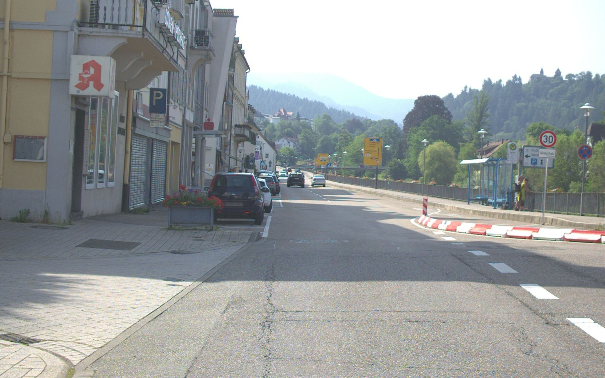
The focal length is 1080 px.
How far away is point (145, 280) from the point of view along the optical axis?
13.8 metres

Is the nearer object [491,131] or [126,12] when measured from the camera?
[126,12]

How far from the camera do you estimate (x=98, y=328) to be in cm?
1000

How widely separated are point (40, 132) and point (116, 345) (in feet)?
45.5

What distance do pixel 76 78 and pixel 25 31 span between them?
1.46 meters

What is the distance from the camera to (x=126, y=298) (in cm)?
1212

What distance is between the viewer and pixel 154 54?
26.3 metres

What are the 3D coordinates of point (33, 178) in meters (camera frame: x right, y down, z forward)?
(-5.51, -0.13, 22.29)

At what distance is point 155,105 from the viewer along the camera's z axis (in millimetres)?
34920

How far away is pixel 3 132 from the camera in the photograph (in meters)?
22.3

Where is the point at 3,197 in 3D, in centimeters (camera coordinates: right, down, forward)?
(-613, 26, 2230)

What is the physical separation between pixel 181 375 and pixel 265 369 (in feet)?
2.14

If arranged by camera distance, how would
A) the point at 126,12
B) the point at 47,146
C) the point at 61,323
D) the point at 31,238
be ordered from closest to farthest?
the point at 61,323, the point at 31,238, the point at 47,146, the point at 126,12

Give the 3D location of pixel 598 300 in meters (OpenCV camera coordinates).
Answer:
(3.37, 1.29, 12.21)

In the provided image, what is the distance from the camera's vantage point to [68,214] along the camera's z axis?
22.2 metres

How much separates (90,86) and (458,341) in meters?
14.2

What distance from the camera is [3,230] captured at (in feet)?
64.7

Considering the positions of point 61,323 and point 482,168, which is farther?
point 482,168

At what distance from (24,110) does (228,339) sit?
14261 millimetres

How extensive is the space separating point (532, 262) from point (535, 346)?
779cm

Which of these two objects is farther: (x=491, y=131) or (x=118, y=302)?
(x=491, y=131)

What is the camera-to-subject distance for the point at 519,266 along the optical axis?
16040 mm

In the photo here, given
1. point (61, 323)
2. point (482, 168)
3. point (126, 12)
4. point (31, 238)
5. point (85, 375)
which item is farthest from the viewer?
point (482, 168)
